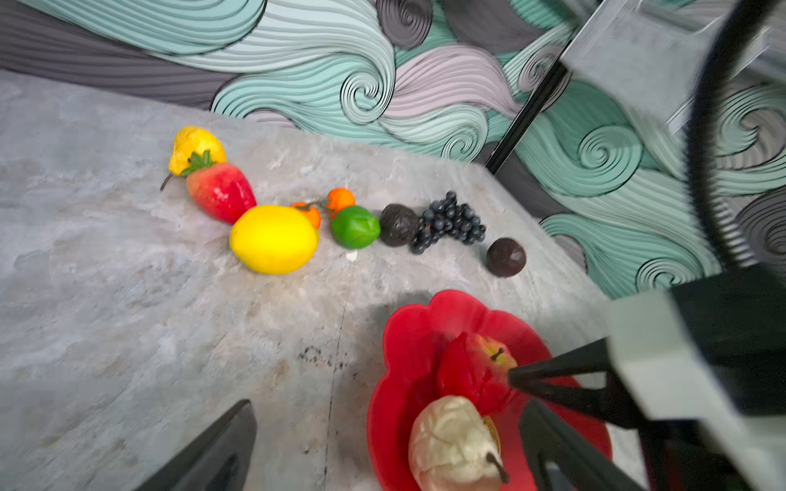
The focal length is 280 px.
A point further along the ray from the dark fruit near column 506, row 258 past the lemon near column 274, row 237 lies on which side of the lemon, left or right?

Left

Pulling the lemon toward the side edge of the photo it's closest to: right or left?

Left

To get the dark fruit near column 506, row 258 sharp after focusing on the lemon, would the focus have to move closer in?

No

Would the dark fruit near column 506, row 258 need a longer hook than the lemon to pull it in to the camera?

Yes

